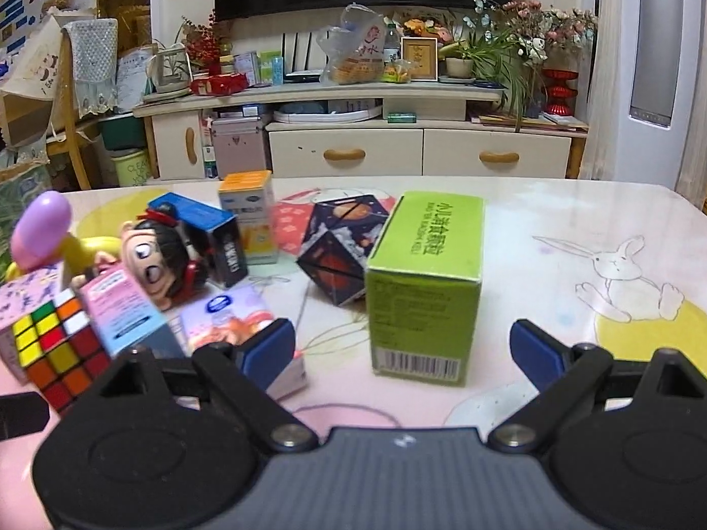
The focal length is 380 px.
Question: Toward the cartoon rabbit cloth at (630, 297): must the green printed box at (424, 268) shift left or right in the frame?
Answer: right

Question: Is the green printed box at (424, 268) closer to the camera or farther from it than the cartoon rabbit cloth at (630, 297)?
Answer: closer

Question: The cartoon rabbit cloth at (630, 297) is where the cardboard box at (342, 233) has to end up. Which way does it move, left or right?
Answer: right

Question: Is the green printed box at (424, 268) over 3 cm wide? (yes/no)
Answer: Yes

